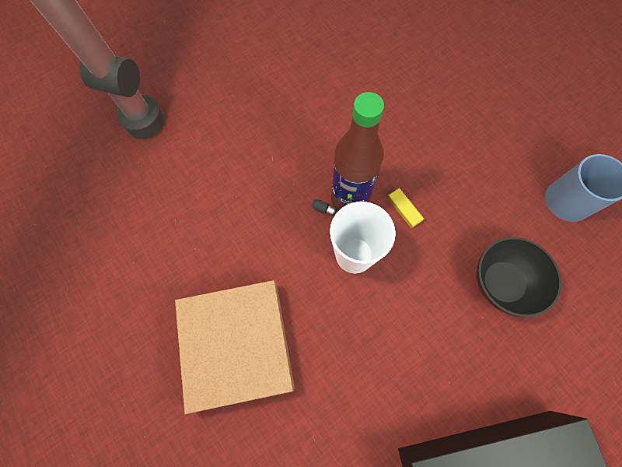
Prompt: How much is the distance from the bottle @ (358, 153) to the box @ (232, 347)?
Response: 289 mm.

Prompt: How much is the distance from the block @ (405, 208) to the spot at (203, 21)?
Response: 521 mm.

Prompt: How much is the distance from the bowl @ (518, 277) to the spot at (530, 286)?
Response: 19 mm.

Prompt: How much is the distance from the spot at (218, 376) to the spot at (560, 464)?
Response: 402 mm.

Prompt: How much is the distance from the spot at (578, 348) to the spot at (405, 362)?
Response: 239 mm.

Prompt: Need depth of the spot at (218, 376) from the camera.
Response: 481 mm.

Prompt: What depth would a depth sensor at the camera report for the block @ (405, 208)?
Response: 582 mm.

